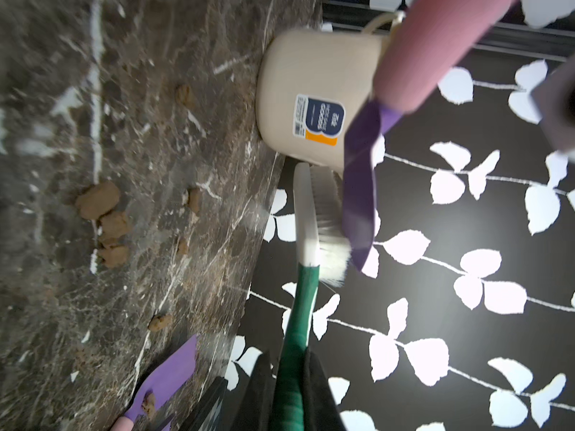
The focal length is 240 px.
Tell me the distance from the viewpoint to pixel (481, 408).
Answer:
55.0 centimeters
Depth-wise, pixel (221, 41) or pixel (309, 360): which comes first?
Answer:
Pixel (309, 360)
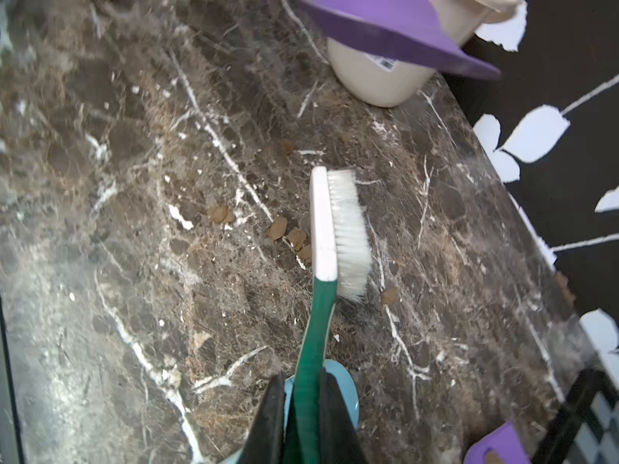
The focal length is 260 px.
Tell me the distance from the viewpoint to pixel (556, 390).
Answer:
38.9 centimeters
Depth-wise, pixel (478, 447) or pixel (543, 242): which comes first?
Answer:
Pixel (478, 447)
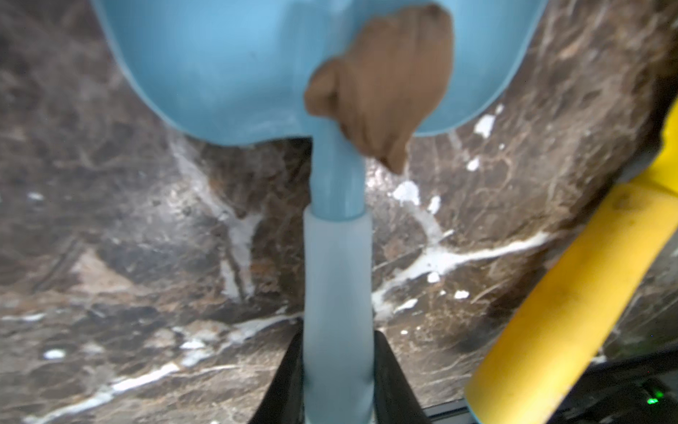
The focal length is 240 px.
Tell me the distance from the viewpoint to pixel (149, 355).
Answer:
8.5 centimeters
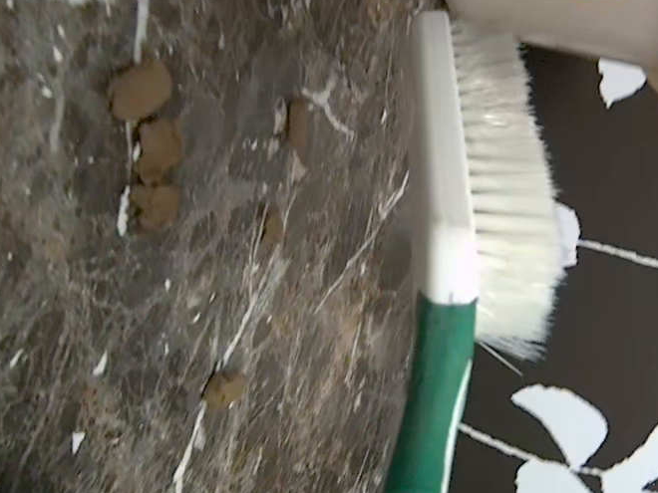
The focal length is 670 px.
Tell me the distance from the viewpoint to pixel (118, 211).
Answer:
26.0 centimeters
